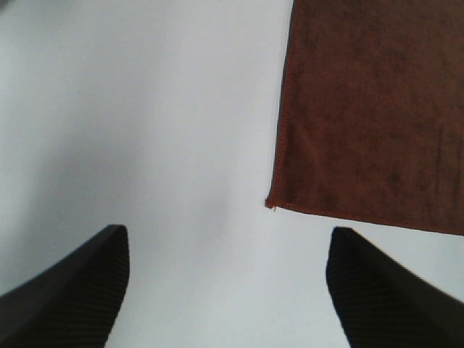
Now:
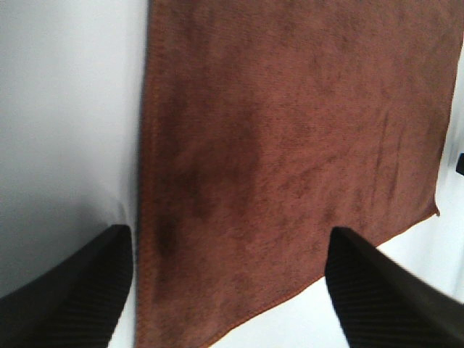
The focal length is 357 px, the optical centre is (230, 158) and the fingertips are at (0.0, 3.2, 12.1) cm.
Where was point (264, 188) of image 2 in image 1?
[345, 133]
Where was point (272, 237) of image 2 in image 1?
[350, 167]
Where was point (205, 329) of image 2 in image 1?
[308, 195]
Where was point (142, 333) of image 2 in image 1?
[276, 179]
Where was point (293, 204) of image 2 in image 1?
[365, 155]
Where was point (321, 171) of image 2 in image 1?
[386, 142]
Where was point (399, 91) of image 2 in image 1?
[450, 112]
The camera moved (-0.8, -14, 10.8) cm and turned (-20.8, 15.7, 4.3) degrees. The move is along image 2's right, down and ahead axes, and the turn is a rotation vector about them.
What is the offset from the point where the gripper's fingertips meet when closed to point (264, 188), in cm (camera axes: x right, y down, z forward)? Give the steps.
In image 1: (345, 133)
Lens distortion: small
With the camera's turn undone = (345, 133) rotated by (20.8, -15.7, -4.3) degrees = (241, -8)
Shift in y = -8 - 188 = -196 px
Pixels from centre = -8 - 158 = -166 px
Depth = (focal length * move down - pixels from centre * move ahead) / shift = (357 * (-14) - (-166) * 10.8) / (-196) = (-4998 - (-1792.8)) / (-196) = -3205.2 / (-196) = 16.4 cm
Right of the camera = (x - centre x) * depth / focal length = (264 - 230) * 16.4 / 357 = 1.6 cm
Down from the camera = (y - centre y) * depth / focal length = (188 - 158) * 16.4 / 357 = 1.4 cm
Offset = (right, down, depth) - fingertips = (1.6, 1.4, 16.4) - (0.0, 3.2, 12.1) = (1.6, -1.8, 4.3) cm
Between the fingers? no
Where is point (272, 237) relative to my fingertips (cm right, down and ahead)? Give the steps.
In image 1: (350, 167)
Lens distortion: small
With the camera's turn undone = (350, 167) rotated by (20.8, -15.7, -4.3) degrees = (246, 29)
Shift in y = 29 - 237 = -208 px
Pixels from centre = 29 - 158 = -129 px
Depth = (focal length * move down - pixels from centre * move ahead) / shift = (357 * (-14) - (-129) * 10.8) / (-208) = (-4998 - (-1393.2)) / (-208) = -3604.8 / (-208) = 17.3 cm
Right of the camera = (x - centre x) * depth / focal length = (272 - 230) * 17.3 / 357 = 2.0 cm
Down from the camera = (y - centre y) * depth / focal length = (237 - 158) * 17.3 / 357 = 3.8 cm
Offset = (right, down, depth) - fingertips = (2.0, 3.8, 17.3) - (0.0, 3.2, 12.1) = (2.0, 0.6, 5.2) cm
Between the fingers? no
